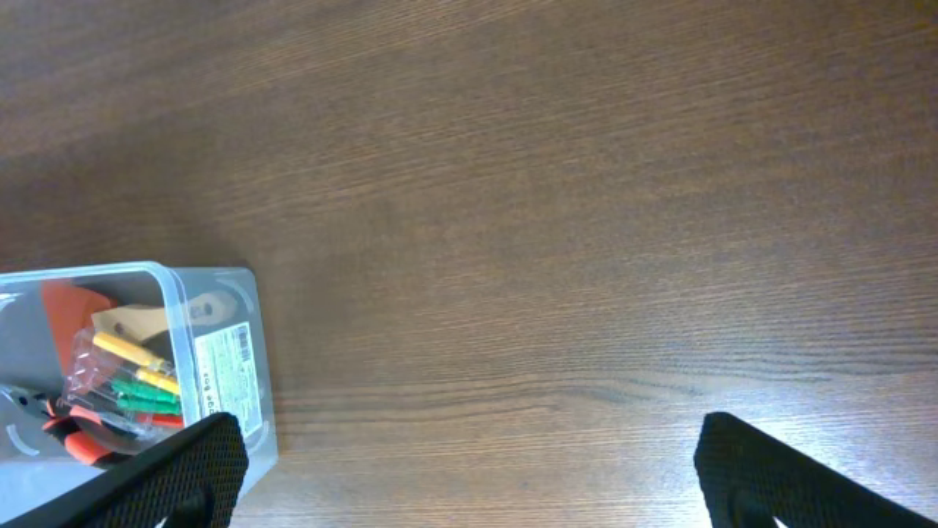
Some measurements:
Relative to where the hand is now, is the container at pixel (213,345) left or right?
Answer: From what I can see, left.
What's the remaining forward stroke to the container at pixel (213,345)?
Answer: 18.7 centimeters from the fingertips.
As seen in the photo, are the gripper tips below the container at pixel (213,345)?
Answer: Yes.
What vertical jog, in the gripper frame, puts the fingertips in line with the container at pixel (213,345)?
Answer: Go 10.8 centimeters down.
